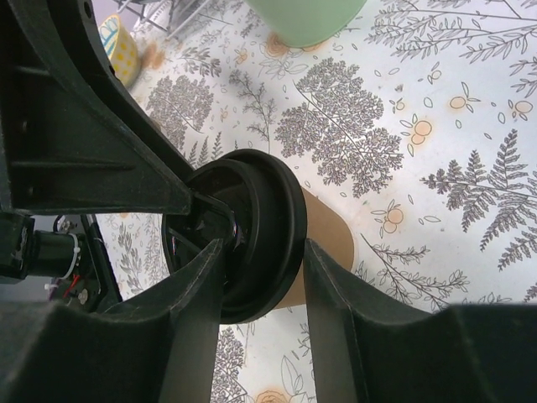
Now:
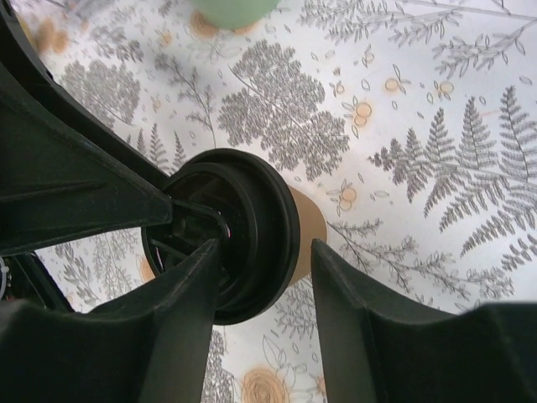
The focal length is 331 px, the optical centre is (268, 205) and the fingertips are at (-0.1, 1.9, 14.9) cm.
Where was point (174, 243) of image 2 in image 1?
[190, 235]
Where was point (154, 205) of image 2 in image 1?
[175, 194]
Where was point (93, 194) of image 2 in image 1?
[122, 175]
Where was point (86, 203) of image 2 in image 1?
[114, 182]
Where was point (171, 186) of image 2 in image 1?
[194, 179]
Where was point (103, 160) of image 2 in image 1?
[134, 144]
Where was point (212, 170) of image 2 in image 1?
[231, 166]
